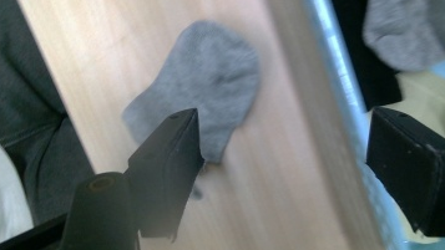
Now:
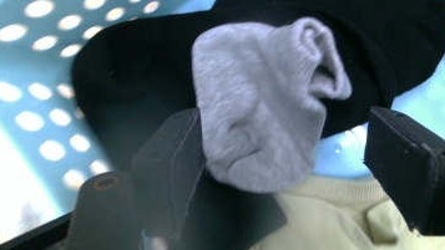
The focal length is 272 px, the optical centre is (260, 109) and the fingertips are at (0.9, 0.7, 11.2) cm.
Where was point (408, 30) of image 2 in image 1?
out of view
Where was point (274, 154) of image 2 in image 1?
[411, 44]
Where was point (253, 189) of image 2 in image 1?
[391, 62]
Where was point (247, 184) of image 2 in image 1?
[387, 57]
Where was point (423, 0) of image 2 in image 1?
out of view
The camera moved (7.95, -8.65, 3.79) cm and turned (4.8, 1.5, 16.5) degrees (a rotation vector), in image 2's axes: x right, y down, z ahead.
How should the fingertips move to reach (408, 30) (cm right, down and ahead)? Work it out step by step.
Match in image 1: out of view, so can't triangulate
Depth by eye ≈ 15.2 cm
Right of the camera ≈ 8.4 cm
Down from the camera ≈ -4.5 cm
Offset = (right, down, depth) - fingertips = (8.4, -4.5, 15.2) - (0.9, 0.7, 11.2) = (7.5, -5.2, 4.0) cm
Between the fingers? no
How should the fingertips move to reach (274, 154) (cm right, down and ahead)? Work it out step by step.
Match in image 1: (411, 44)
Lens distortion: small
With the camera's turn undone = (411, 44) rotated by (-4.8, -1.5, -16.5) degrees = (378, 31)
Disparity in y = 31 - 154 = -123 px
Pixels from centre = 31 - 109 = -78 px
Depth = (focal length * move down - pixels from centre * move ahead) / disparity = (272 * (-8.65) - (-78) * 3.79) / (-123) = (-2352.8 - (-295.62)) / (-123) = -2057.18 / (-123) = 16.7 cm
Right of the camera = (x - centre x) * depth / focal length = (274 - 260) * 16.7 / 272 = 0.9 cm
Down from the camera = (y - centre y) * depth / focal length = (154 - 109) * 16.7 / 272 = 2.8 cm
Offset = (right, down, depth) - fingertips = (0.9, 2.8, 16.7) - (0.9, 0.7, 11.2) = (0.0, 2.1, 5.5) cm
Between the fingers? no
